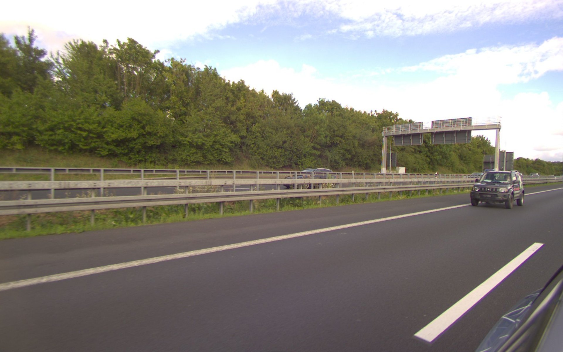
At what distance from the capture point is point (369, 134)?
178 feet

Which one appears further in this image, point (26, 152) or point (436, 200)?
point (26, 152)

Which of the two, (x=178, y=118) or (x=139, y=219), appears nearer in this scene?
(x=139, y=219)

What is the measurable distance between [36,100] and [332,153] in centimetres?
3616

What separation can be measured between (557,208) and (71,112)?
31869 mm

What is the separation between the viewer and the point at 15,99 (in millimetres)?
22103

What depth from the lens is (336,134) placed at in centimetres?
4711

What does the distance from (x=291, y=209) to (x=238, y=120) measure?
2713 cm

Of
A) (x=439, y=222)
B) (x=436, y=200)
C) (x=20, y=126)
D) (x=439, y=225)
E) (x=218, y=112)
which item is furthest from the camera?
(x=218, y=112)

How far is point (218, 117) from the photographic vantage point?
1462 inches

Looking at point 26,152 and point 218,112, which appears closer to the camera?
point 26,152

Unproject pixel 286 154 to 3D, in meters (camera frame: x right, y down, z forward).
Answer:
(1.17, -2.41, 39.43)

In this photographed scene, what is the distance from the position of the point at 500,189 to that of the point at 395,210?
5.82m

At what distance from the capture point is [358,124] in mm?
53757

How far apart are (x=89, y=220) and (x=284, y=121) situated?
32.2 m

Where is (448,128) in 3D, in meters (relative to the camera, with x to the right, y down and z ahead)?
(24.93, -6.12, 42.44)

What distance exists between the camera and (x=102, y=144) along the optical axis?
2587 centimetres

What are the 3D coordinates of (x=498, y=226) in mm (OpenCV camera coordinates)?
(6288, 1458, 8282)

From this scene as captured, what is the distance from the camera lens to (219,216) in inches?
382

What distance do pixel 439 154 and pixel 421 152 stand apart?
301 inches

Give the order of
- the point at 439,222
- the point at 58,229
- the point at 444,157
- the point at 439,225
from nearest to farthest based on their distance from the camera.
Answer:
1. the point at 58,229
2. the point at 439,225
3. the point at 439,222
4. the point at 444,157

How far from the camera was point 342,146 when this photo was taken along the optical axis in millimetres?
46759

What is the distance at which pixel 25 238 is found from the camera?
6223 millimetres
